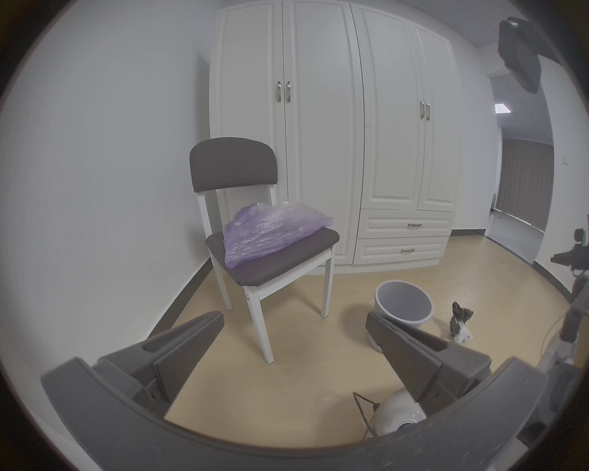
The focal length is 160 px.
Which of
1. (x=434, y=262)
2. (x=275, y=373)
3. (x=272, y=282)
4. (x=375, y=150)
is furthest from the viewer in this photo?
(x=434, y=262)

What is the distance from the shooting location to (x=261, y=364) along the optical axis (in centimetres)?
50.0

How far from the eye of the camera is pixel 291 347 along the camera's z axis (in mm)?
572

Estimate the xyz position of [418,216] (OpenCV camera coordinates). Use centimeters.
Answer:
(78.9, -12.3, 84.9)

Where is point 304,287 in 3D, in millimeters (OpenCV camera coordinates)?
(60, 307, 928)

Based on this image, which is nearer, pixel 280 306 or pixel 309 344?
pixel 309 344

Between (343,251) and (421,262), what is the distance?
0.663 metres

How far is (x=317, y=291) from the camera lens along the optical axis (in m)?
0.895

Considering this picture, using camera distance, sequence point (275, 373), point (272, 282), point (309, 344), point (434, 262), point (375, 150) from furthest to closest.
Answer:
point (434, 262) → point (375, 150) → point (309, 344) → point (275, 373) → point (272, 282)

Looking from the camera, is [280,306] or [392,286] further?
[280,306]

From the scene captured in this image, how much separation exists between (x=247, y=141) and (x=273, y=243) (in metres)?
0.494

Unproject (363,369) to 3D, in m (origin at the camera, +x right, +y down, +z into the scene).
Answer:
(0.259, 0.500, 0.455)

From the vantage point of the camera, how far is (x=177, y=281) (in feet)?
2.384

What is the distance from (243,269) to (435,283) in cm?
120.3

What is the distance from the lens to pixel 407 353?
4.8 centimetres

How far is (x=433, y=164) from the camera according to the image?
0.714m

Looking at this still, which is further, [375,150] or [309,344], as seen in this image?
[375,150]

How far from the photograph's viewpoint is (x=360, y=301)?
2.598ft

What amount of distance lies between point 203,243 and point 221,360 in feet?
2.538

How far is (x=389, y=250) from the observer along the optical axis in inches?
37.19

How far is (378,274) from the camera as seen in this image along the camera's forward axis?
998 mm

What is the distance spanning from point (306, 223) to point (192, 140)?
985mm

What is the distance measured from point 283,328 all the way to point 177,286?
1.988 ft
